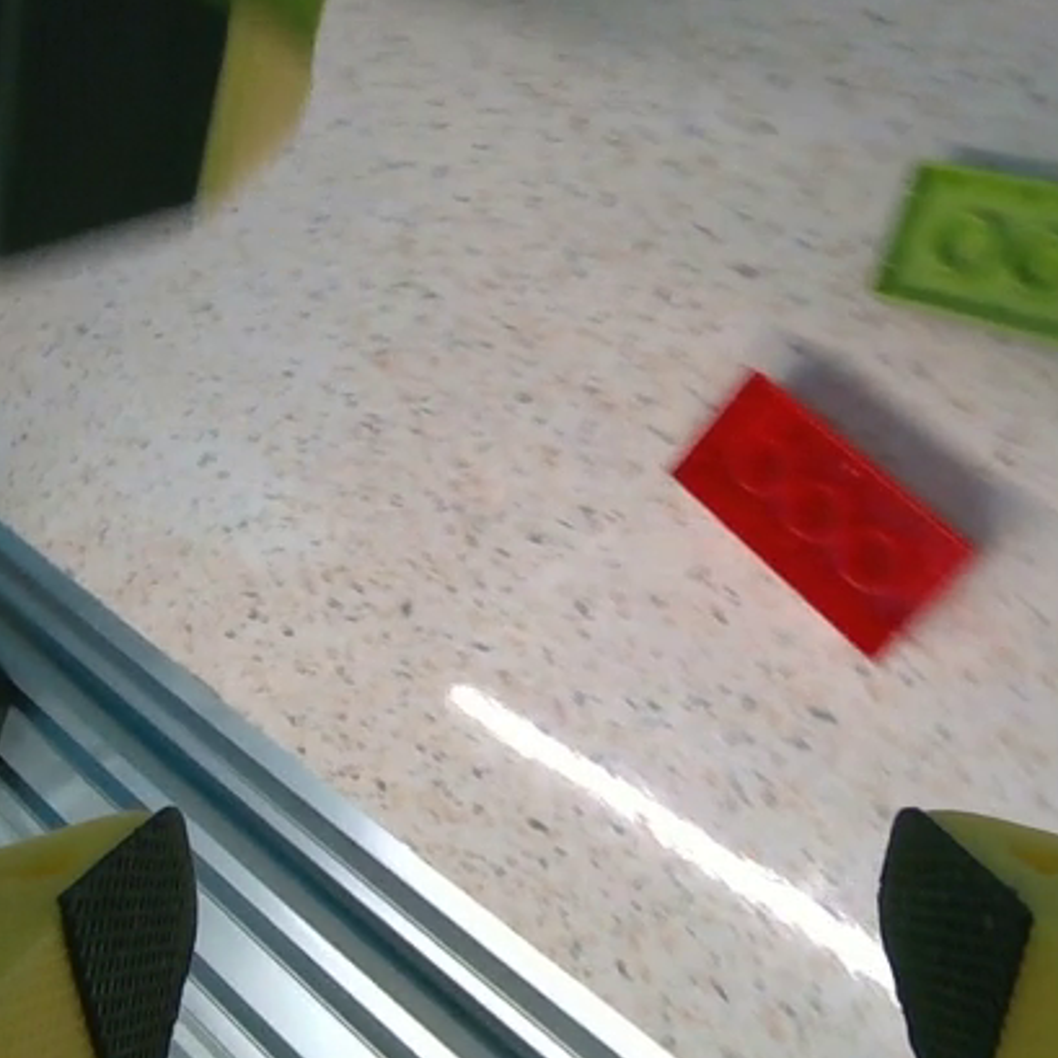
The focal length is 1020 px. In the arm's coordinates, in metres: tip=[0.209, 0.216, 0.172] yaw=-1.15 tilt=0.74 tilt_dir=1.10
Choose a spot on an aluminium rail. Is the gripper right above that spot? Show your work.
Aluminium rail: at (78, 658)
Going straight down, the gripper lands at: (884, 693)
Error right in the picture ≈ -0.293 m
Error up in the picture ≈ -0.001 m
Picture right, in the arm's axes = (cos(yaw), sin(yaw)) = (cos(-1.15), sin(-1.15)) = (0.408, -0.913)
Picture up, in the arm's axes = (-sin(yaw), cos(yaw)) = (0.913, 0.408)
Move = error right × picture right + error up × picture up = -0.293 × (0.408, -0.913) + (-0.001) × (0.913, 0.408) = (-0.120, 0.267) m
New position = tip + move = (0.209, 0.216) + (-0.120, 0.267) = (0.089, 0.483) m
Distance to move = √((-0.120)² + 0.267²) = 0.293 m
Lined up (within 0.02 m)? 0.293 ≥ 0.02, so no
